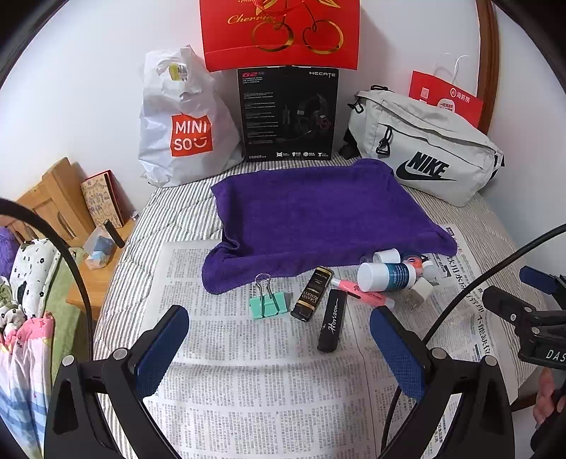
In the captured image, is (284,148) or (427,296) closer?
(427,296)

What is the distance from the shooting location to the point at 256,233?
334 millimetres

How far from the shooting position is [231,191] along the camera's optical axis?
14.51 inches

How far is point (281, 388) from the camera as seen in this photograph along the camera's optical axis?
18.7 centimetres

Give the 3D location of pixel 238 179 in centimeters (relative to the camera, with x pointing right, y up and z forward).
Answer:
(-7.7, 12.4, 38.9)

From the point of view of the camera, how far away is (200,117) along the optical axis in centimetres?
32.7

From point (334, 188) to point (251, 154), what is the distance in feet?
0.704

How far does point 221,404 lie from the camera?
6.84 inches

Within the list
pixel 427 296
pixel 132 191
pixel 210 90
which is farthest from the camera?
pixel 132 191

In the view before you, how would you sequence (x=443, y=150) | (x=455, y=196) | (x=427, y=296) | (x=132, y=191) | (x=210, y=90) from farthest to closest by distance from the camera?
(x=132, y=191) → (x=455, y=196) → (x=443, y=150) → (x=210, y=90) → (x=427, y=296)

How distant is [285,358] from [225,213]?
0.224 meters

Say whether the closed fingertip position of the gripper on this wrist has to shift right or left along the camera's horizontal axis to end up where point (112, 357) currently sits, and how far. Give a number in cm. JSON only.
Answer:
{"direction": "left", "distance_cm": 6.5}

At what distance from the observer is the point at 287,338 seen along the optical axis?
22.9 cm

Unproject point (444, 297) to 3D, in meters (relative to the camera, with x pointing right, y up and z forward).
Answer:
(0.241, -0.076, 0.245)

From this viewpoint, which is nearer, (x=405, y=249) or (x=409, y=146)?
(x=405, y=249)

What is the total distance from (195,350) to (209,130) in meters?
0.362

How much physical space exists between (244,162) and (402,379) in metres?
0.525

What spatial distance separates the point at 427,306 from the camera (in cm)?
24.0

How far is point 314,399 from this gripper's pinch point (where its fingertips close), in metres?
0.134

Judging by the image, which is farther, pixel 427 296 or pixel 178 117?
pixel 178 117

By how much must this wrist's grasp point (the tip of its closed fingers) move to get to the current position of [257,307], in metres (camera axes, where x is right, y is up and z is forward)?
(-0.026, -0.037, 0.113)

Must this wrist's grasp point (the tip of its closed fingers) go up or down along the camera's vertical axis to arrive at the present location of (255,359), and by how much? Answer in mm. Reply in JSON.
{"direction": "down", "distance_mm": 90}

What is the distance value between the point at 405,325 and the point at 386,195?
0.267 m

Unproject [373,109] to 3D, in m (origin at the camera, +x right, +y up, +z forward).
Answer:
(0.197, 0.287, 0.363)

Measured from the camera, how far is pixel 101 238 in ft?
1.737

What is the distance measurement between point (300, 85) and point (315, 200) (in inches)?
9.86

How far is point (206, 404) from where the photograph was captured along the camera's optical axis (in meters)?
0.173
